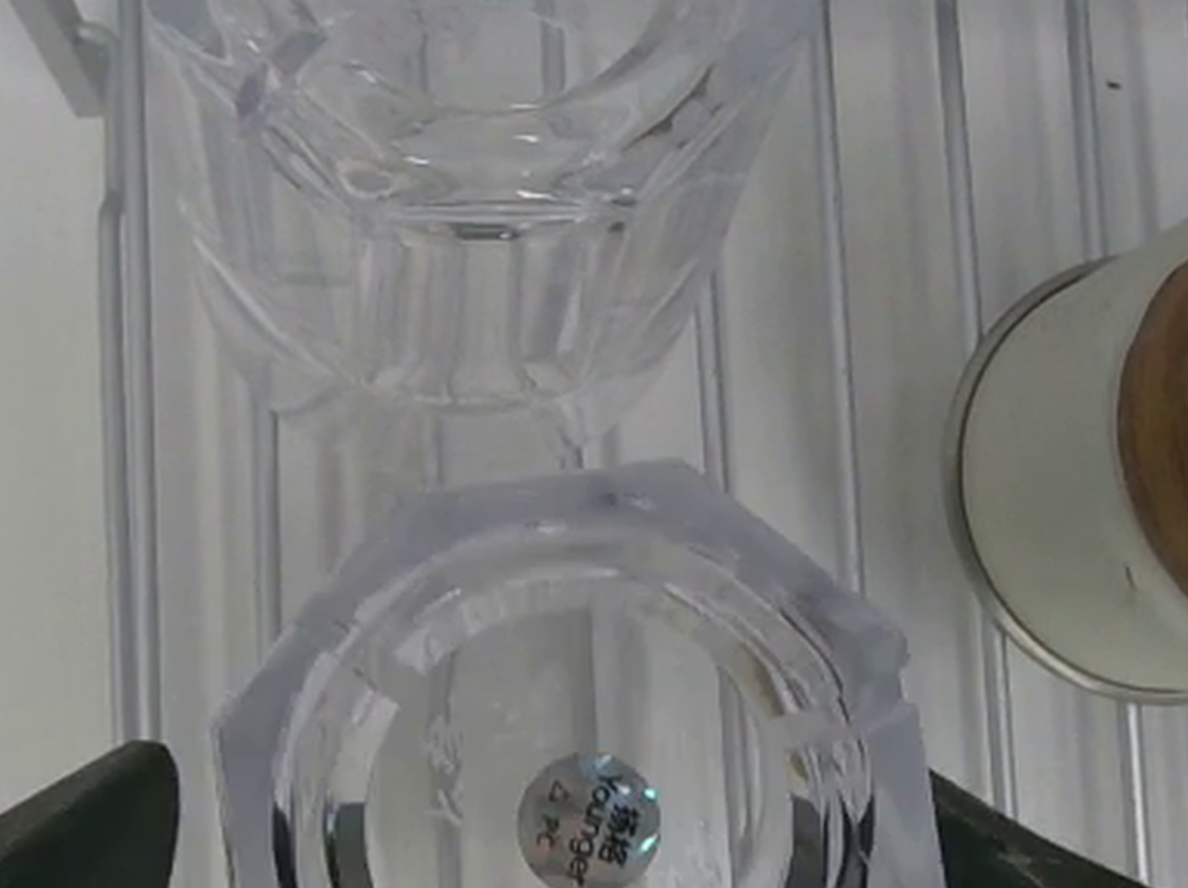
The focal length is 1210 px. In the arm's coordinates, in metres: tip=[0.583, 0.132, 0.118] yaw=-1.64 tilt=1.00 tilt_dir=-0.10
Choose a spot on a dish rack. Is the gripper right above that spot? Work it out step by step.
Dish rack: at (1007, 115)
Spot straight below the gripper: (506, 765)
Gap right in the picture ≈ 0.108 m
Gap up in the picture ≈ 0.136 m
Picture right, in the arm's axes = (cos(yaw), sin(yaw)) = (cos(-1.64), sin(-1.64)) = (-0.069, -0.998)
Picture up, in the arm's axes = (-sin(yaw), cos(yaw)) = (0.998, -0.069)
Move = gap right × picture right + gap up × picture up = 0.108 × (-0.069, -0.998) + 0.136 × (0.998, -0.069) = (0.128, -0.117) m
Target = tip + move = (0.583, 0.132) + (0.128, -0.117) = (0.711, 0.015) m
Distance to move = √(0.128² + (-0.117)²) = 0.173 m
Lined up (within 0.02 m)? 0.173 ≥ 0.02, so no
